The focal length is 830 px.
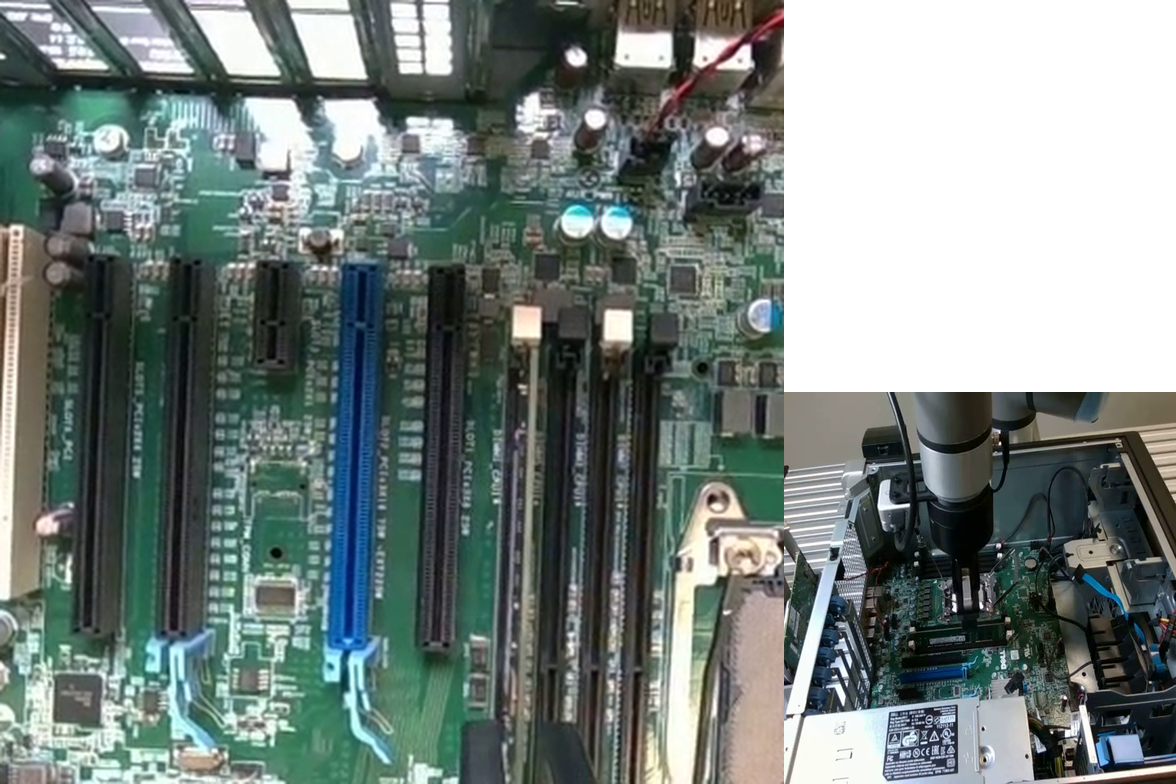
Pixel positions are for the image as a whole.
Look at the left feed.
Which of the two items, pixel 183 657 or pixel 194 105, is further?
pixel 194 105

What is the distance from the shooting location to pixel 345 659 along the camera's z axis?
18.9cm

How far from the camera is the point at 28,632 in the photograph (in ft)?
0.67

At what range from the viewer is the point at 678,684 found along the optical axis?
192 mm

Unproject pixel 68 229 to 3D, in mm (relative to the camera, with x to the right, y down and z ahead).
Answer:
(-78, -39, 208)

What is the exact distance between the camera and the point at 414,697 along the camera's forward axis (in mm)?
197

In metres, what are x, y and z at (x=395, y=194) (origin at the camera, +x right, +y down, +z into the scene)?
(0.001, -0.048, 0.206)

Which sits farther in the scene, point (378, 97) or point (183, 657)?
point (378, 97)

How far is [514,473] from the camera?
0.20 m

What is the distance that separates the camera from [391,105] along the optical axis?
0.680ft

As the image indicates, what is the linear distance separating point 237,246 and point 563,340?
8.3 cm

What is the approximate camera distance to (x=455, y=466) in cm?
19.7

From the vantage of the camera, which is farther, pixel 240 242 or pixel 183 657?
pixel 240 242

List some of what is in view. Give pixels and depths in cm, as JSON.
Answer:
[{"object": "ram", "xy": [516, 556], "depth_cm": 19.7}]

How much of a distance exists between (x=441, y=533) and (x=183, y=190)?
10.5 cm

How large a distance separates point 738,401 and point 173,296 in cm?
13.6

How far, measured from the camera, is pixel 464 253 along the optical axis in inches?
8.02

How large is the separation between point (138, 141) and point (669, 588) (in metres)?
0.17
